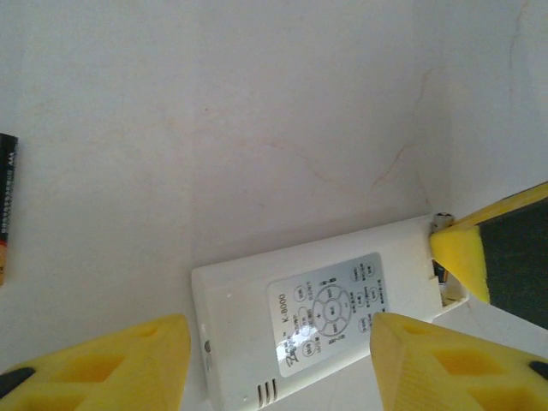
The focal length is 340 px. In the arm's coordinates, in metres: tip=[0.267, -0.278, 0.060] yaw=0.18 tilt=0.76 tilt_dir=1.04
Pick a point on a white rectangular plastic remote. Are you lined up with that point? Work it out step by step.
White rectangular plastic remote: at (257, 317)
Spot straight below the gripper: (237, 312)
Gap right in the picture ≈ 0.008 m
Gap up in the picture ≈ -0.002 m
Picture right, in the arm's axes = (cos(yaw), sin(yaw)) = (cos(0.18), sin(0.18)) = (0.984, 0.179)
Picture up, in the arm's axes = (-sin(yaw), cos(yaw)) = (-0.179, 0.984)
Move = gap right × picture right + gap up × picture up = 0.008 × (0.984, 0.179) + (-0.002) × (-0.179, 0.984) = (0.008, -0.001) m
Target = tip + move = (0.267, -0.278) + (0.008, -0.001) = (0.275, -0.279) m
Distance to move = √(0.008² + (-0.001)²) = 0.008 m
Lined up (within 0.02 m)? 0.008 < 0.02, so yes
